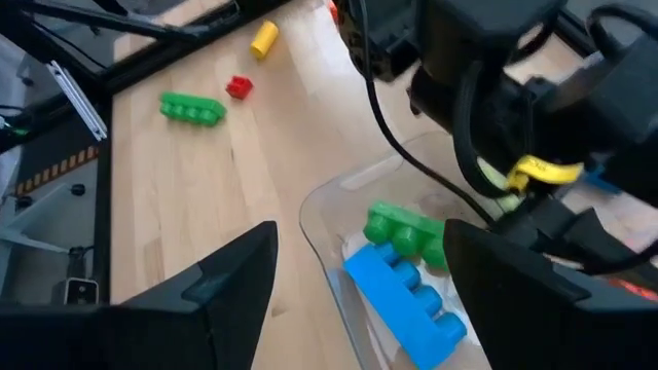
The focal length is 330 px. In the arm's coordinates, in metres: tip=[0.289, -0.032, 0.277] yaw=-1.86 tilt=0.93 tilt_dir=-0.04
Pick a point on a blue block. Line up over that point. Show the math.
Blue block: at (405, 302)
Going straight down, the gripper lands at: (423, 330)
Error right in the picture ≈ -0.014 m
Error up in the picture ≈ 0.025 m
Picture right, in the arm's axes = (cos(yaw), sin(yaw)) = (cos(-1.86), sin(-1.86)) = (-0.285, -0.958)
Picture up, in the arm's axes = (-sin(yaw), cos(yaw)) = (0.958, -0.285)
Move = error right * picture right + error up * picture up = -0.014 * (-0.285, -0.958) + 0.025 * (0.958, -0.285) = (0.028, 0.006) m
Goal = tip + move = (0.289, -0.032) + (0.028, 0.006) = (0.317, -0.026) m
Distance to move = sqrt(0.028^2 + 0.006^2) = 0.029 m
Lined up already (within 0.02 m)? 0.029 >= 0.02, so no
